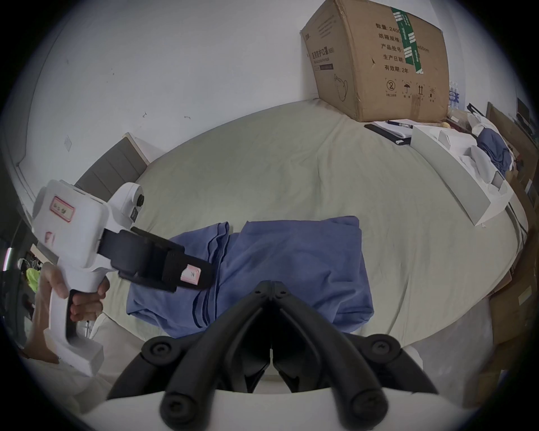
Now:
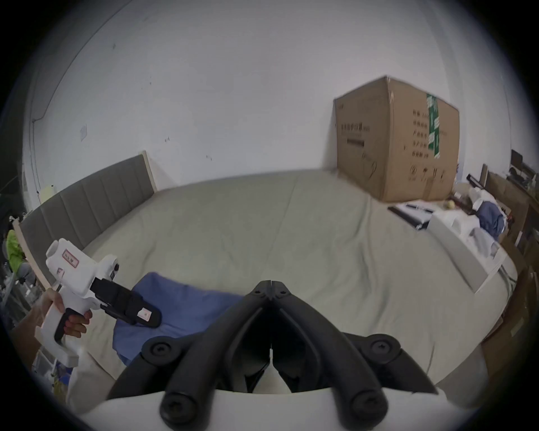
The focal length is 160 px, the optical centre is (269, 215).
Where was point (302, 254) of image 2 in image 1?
[256, 177]
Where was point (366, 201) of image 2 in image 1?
[339, 121]
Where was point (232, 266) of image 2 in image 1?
[197, 202]
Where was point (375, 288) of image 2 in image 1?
[327, 201]
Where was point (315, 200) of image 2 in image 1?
[284, 129]
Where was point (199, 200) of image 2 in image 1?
[181, 158]
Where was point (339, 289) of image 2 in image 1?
[285, 205]
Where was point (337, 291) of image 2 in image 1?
[282, 207]
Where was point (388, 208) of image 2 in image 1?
[365, 125]
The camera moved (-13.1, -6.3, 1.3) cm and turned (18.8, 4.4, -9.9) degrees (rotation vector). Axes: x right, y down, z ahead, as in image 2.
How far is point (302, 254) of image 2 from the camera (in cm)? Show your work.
In image 1: (256, 177)
Lens distortion: small
Without the rotation = (256, 177) rotated by (-18.8, -4.4, 9.9) degrees = (246, 227)
Shift in x = 246 − 302 = -56 px
Pixels from centre = 246 − 269 = -23 px
Depth = (focal length × move right − pixels from centre × move ahead) ÷ shift = (160 × (-13.1) − (-23) × 1.3) ÷ (-56) = (-2096 − (-29.9)) ÷ (-56) = -2066.1 ÷ (-56) = 36.9 cm
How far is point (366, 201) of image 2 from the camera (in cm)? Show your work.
In image 1: (339, 121)
Lens distortion: too large to triangulate
Depth ≈ 56.0 cm
